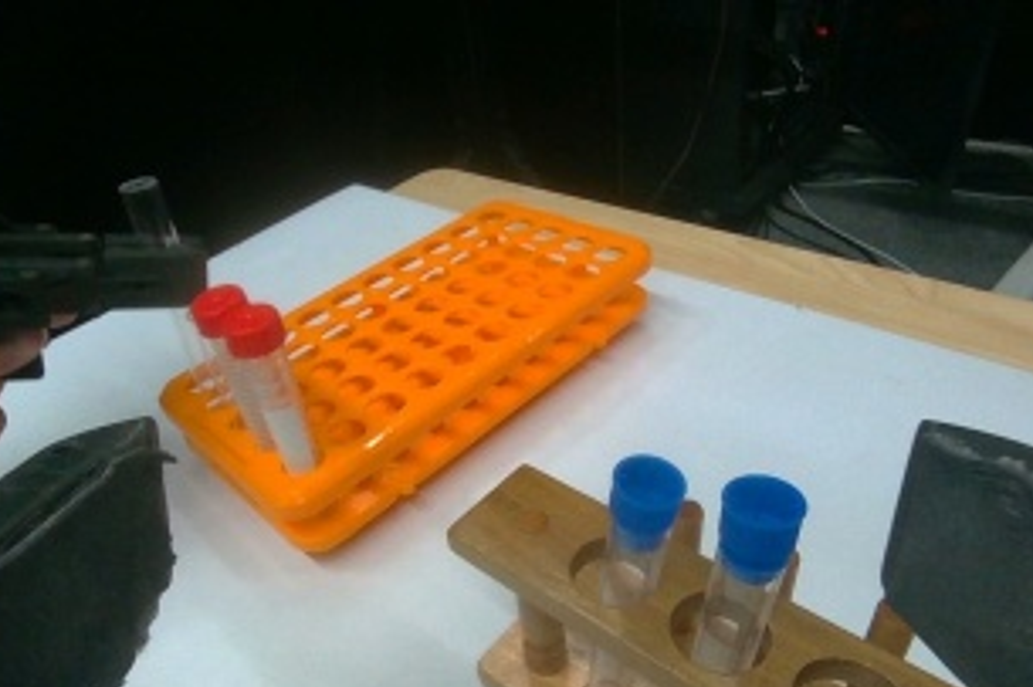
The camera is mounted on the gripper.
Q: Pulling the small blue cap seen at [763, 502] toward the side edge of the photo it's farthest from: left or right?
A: Left.
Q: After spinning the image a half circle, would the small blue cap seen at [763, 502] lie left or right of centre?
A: Left.
